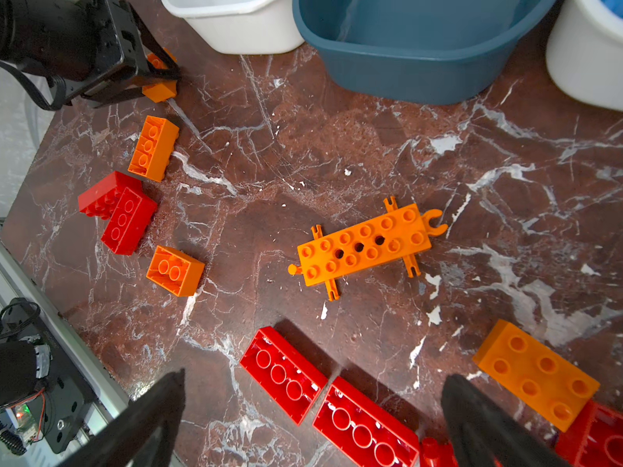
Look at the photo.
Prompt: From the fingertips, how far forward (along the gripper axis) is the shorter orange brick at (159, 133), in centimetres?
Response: about 25.2 centimetres

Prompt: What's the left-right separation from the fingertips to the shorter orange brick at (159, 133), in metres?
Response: left by 0.163 metres

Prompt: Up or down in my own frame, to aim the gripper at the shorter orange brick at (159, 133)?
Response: up

